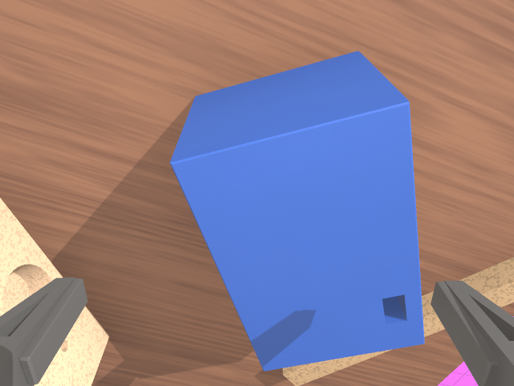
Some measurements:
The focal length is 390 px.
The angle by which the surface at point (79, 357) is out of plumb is 0°.
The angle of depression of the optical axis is 57°.
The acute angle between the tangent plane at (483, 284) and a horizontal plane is 90°.
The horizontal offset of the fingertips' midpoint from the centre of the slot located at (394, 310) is 6 cm.
